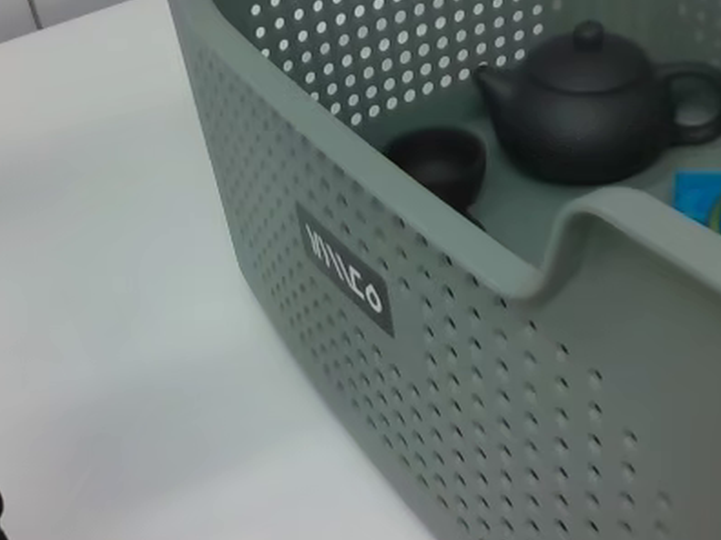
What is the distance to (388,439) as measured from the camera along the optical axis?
371 mm

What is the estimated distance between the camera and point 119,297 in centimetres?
50.0

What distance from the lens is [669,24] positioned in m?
0.544

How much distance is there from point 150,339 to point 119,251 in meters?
0.069

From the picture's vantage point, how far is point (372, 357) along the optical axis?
0.345 m

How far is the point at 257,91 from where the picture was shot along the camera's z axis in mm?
316

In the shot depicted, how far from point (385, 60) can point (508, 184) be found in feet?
0.272

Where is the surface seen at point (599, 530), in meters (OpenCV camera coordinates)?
(0.056, 0.061, 0.267)

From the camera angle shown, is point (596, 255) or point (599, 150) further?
point (599, 150)

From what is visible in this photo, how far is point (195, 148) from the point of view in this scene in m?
0.589

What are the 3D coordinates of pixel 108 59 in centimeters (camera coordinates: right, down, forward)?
(-15.8, -13.2, 68.1)

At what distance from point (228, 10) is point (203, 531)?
212 millimetres

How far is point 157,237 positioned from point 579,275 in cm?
34.4

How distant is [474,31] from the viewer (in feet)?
1.739

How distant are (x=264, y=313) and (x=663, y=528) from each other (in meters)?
0.261

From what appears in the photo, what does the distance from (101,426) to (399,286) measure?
18.9 centimetres

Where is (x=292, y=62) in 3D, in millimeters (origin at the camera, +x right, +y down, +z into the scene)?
(-30, -93, 489)

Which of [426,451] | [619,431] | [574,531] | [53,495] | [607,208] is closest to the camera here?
[607,208]

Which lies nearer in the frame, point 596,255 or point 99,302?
point 596,255

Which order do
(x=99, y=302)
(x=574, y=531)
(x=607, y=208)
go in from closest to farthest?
(x=607, y=208) → (x=574, y=531) → (x=99, y=302)

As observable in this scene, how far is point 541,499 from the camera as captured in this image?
0.935ft

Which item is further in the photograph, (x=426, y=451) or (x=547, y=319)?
(x=426, y=451)

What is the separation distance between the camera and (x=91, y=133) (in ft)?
2.010
